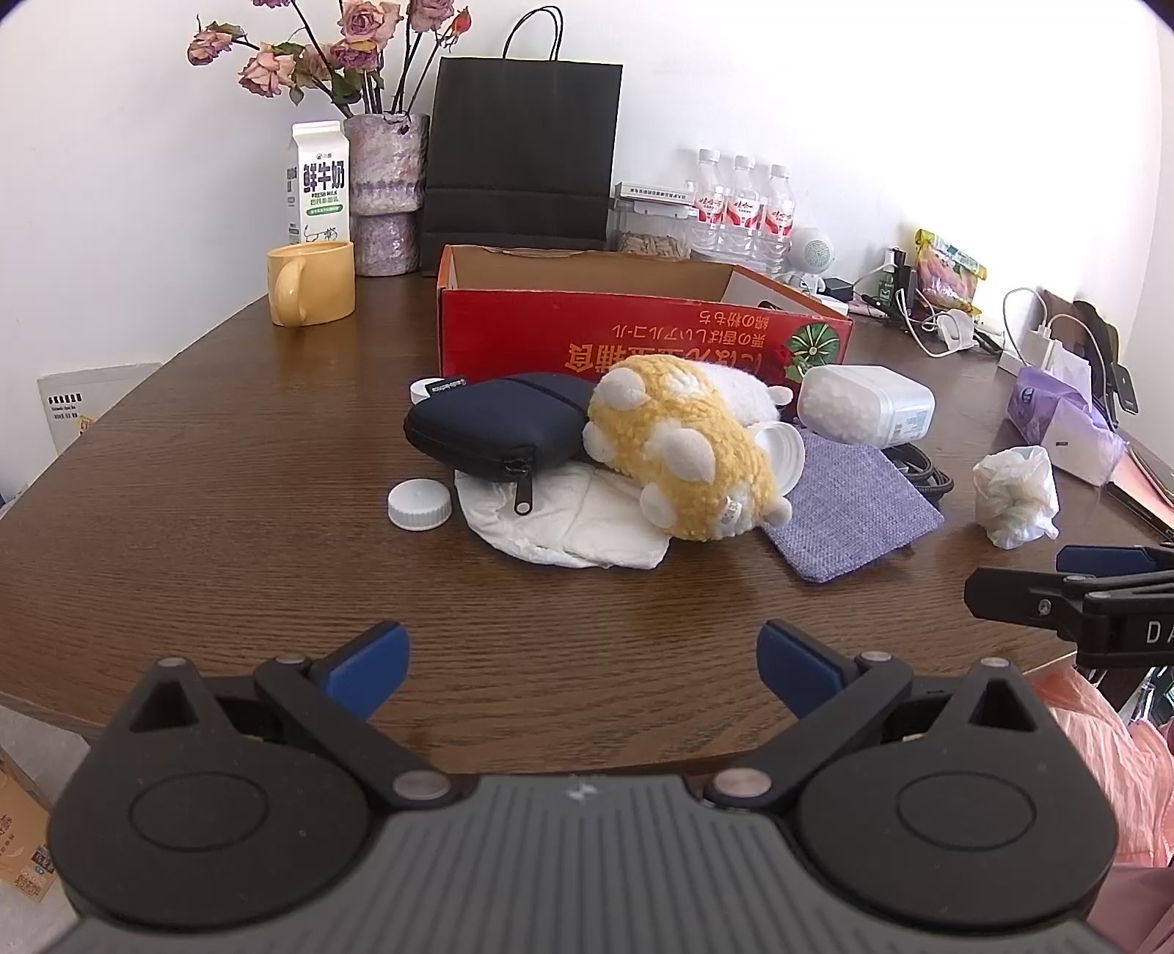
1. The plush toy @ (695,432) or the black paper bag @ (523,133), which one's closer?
The plush toy.
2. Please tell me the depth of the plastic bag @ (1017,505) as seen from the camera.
Approx. 24.9 centimetres.
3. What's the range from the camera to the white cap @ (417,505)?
Approx. 23.7 centimetres.
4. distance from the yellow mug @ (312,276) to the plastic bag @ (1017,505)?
Approx. 60.2 centimetres.
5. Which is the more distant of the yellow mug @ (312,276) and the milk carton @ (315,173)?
The milk carton.
